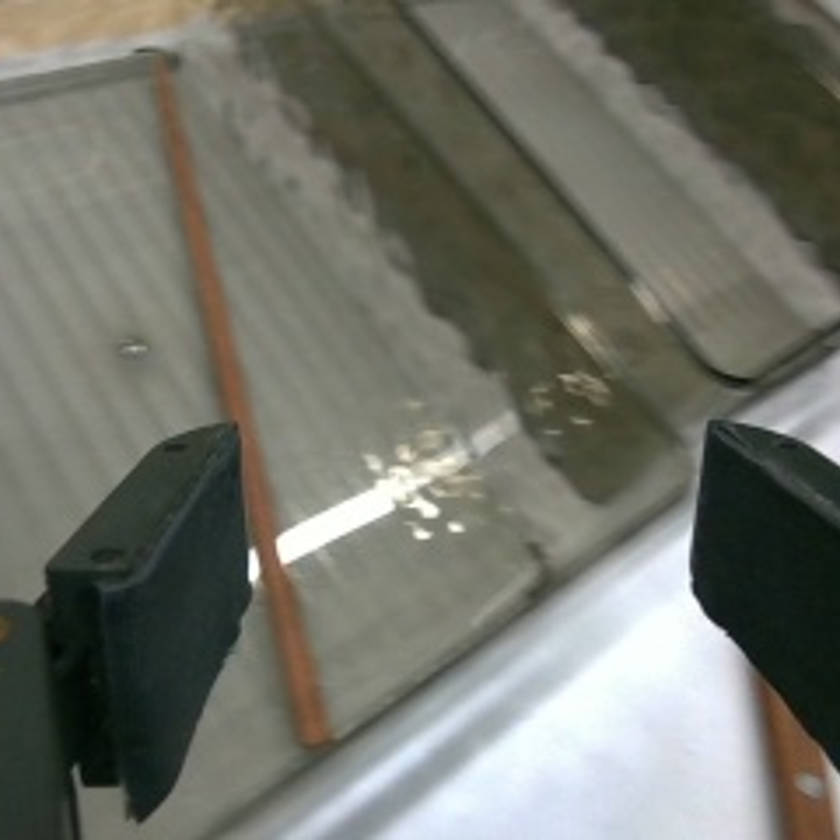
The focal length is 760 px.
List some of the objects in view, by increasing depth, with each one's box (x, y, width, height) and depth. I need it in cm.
brown wooden stick: [154, 56, 178, 690], 20.1 cm
brown wooden stick: [756, 676, 80, 164], 21.1 cm

